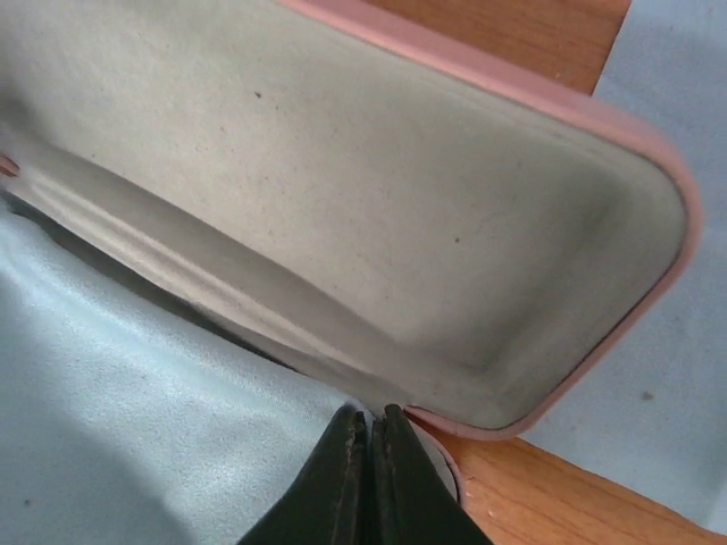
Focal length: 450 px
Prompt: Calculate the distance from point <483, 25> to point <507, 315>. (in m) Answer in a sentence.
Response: As the crow flies, point <483, 25> to point <507, 315> is 0.068 meters.

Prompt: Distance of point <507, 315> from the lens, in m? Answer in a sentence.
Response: In camera coordinates, point <507, 315> has a depth of 0.085 meters.

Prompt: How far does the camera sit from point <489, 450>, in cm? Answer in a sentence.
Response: Relative to the camera, point <489, 450> sits at a depth of 10.6 centimeters.

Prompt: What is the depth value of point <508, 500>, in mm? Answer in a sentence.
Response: Relative to the camera, point <508, 500> sits at a depth of 106 millimeters.

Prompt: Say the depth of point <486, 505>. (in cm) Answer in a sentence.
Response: Point <486, 505> sits 10.7 centimeters from the camera.

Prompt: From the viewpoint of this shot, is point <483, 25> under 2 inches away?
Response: No

